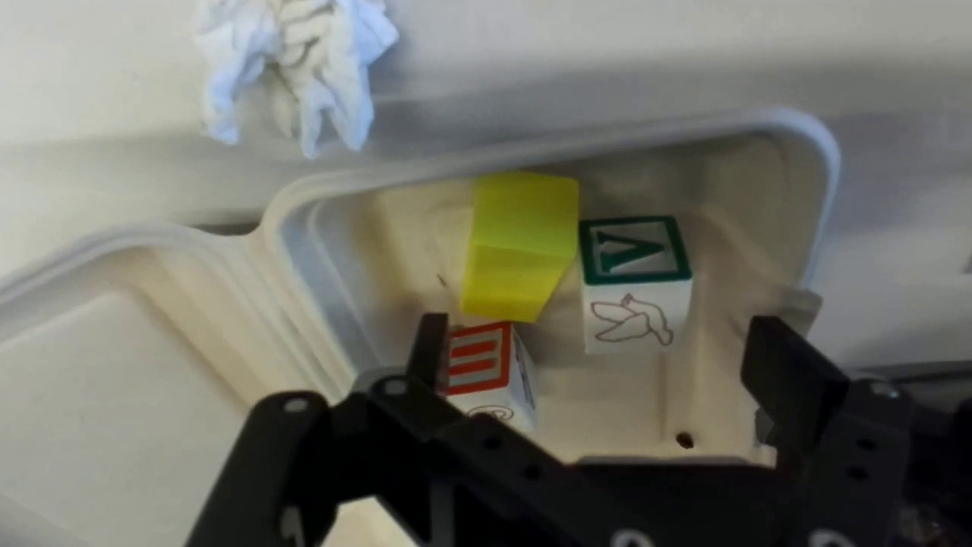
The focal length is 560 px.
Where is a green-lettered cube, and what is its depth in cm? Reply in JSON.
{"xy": [638, 284], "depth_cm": 16.1}
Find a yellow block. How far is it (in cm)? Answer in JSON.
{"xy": [520, 247], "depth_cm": 16.3}
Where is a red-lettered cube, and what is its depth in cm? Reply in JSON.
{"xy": [480, 368], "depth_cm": 19.7}
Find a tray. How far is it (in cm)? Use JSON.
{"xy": [592, 413], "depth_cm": 25.5}
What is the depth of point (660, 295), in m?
0.163
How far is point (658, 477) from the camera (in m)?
0.092
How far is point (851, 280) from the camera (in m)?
0.196
